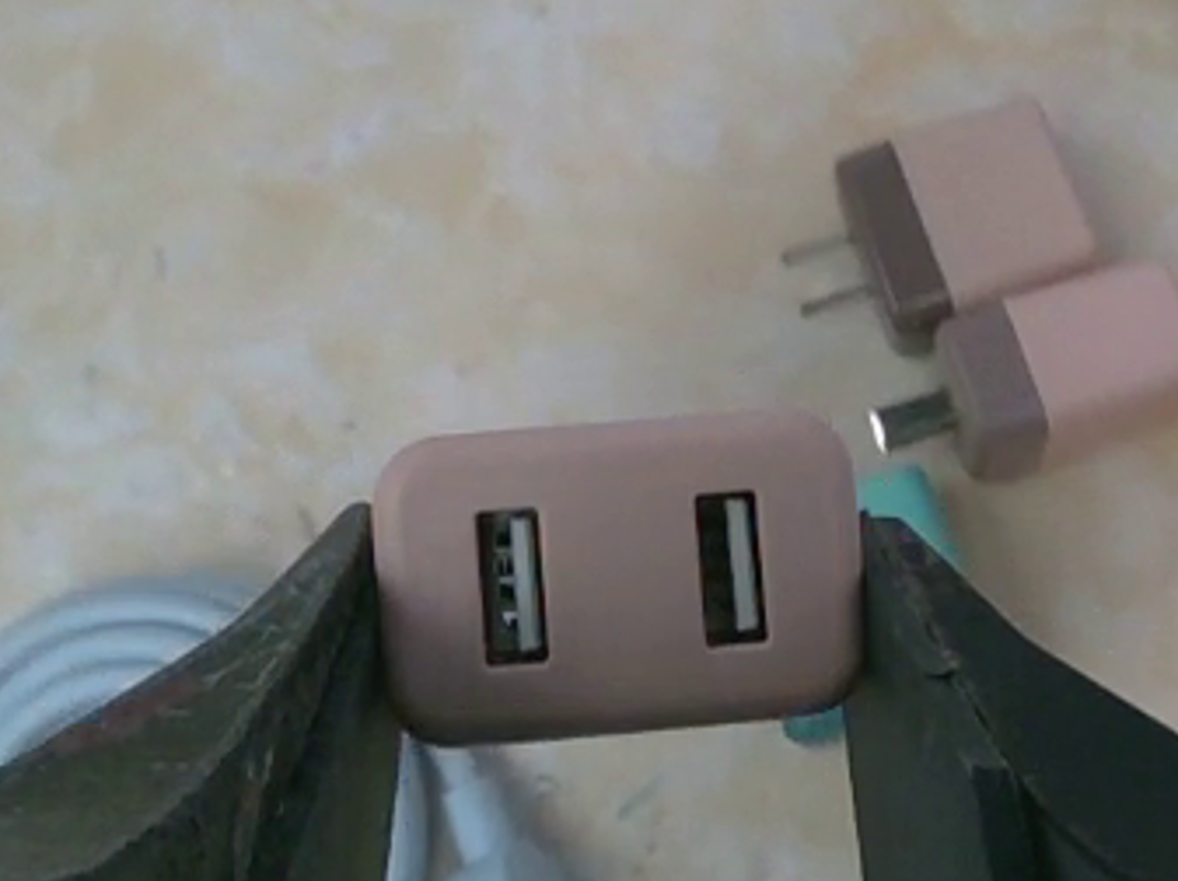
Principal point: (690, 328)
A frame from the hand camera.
Query: Please provide the camera-relative position of the dusty-pink two-port plastic USB plug as an (x, y, z) triple in centimeters, using the convention x right, y up, z backward.
Result: [-0.6, -1.9, -12.2]
